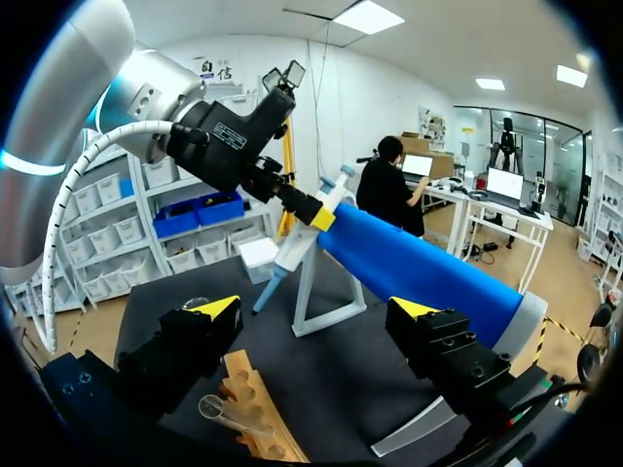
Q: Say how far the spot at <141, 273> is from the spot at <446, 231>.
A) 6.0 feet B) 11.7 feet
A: B
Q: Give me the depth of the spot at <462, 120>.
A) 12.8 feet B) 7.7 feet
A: A
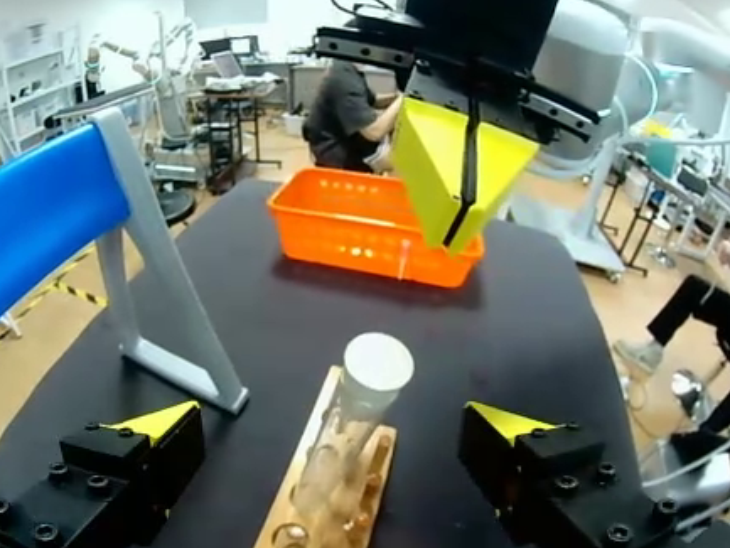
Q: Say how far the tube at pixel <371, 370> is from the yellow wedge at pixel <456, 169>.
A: 0.2 feet
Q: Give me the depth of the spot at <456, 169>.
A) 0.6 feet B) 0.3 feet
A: B
